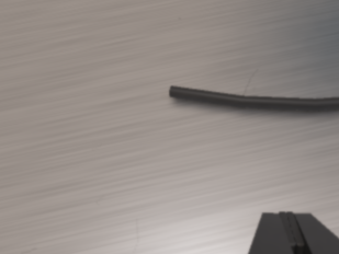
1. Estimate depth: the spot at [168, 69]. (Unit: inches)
6.6in
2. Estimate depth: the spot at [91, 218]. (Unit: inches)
5.2in
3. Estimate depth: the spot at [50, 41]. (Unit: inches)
7.7in
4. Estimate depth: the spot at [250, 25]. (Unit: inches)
6.8in
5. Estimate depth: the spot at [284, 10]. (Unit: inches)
6.8in
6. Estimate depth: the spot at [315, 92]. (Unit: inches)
5.6in
